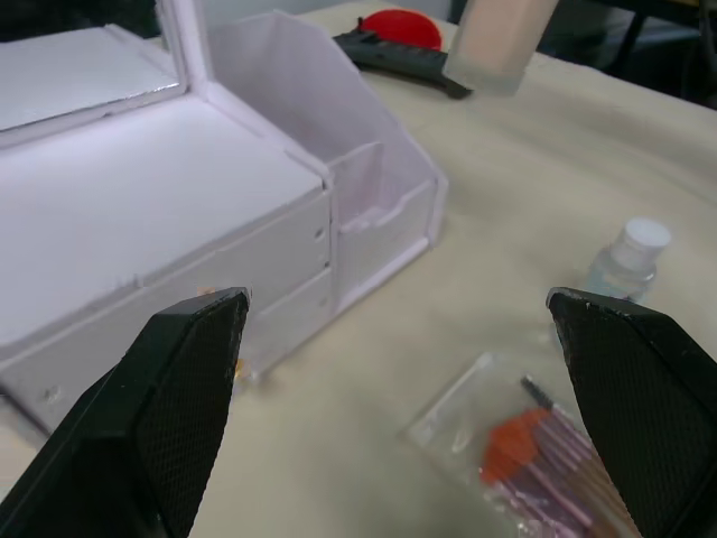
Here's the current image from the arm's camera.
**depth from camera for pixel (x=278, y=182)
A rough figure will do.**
It's roughly 22 cm from the lens.

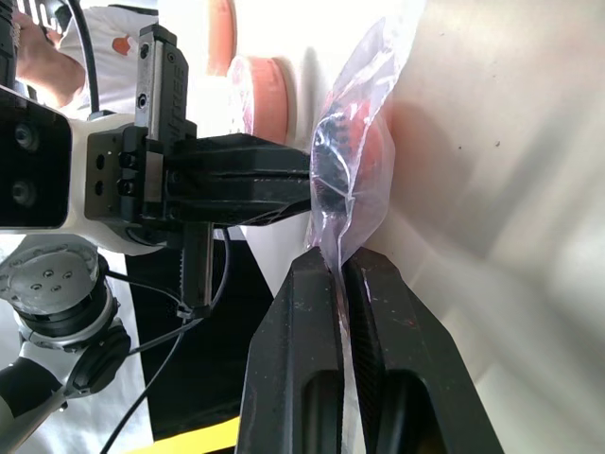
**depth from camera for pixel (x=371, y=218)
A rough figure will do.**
It's roughly 9 cm from the lens.

